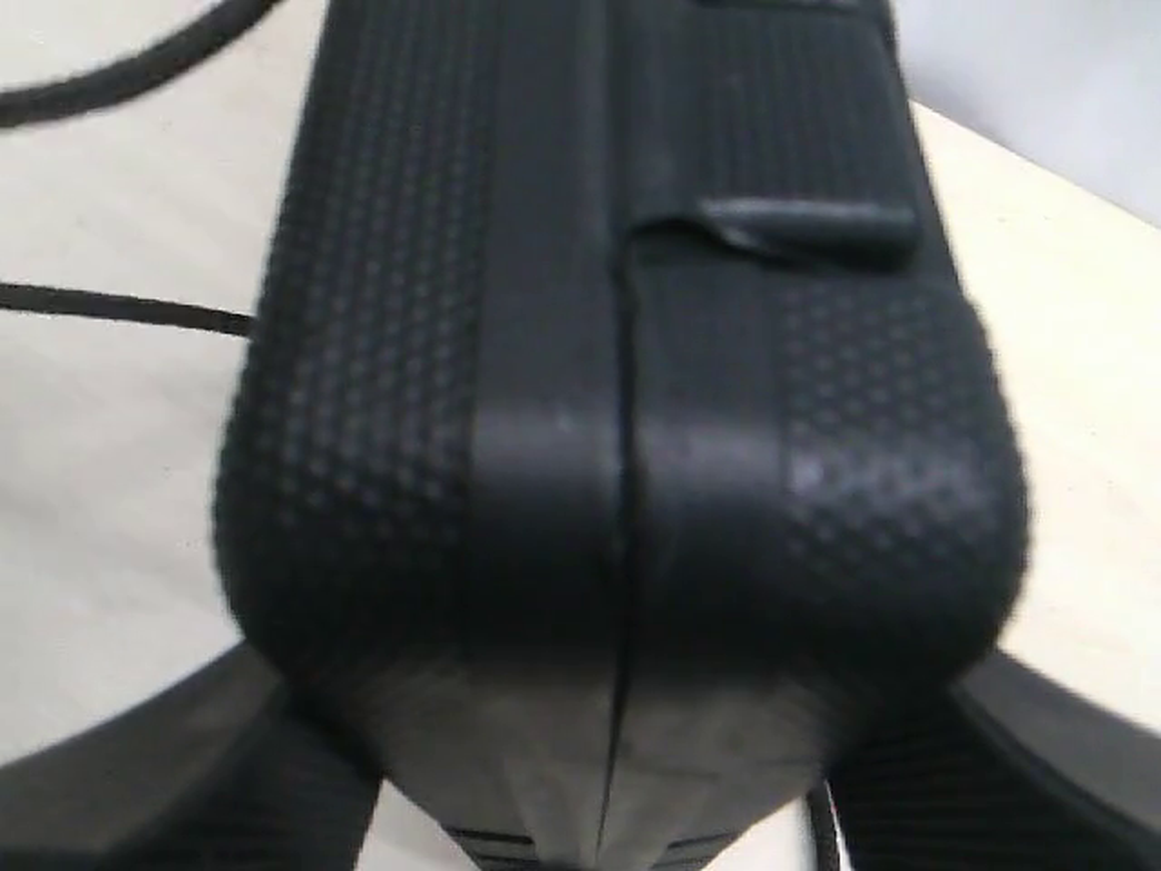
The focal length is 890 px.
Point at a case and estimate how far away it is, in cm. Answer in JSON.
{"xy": [615, 362], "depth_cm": 5.9}
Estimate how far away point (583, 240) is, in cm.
6.3
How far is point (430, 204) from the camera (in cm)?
6.4
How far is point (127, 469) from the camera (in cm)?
28.2
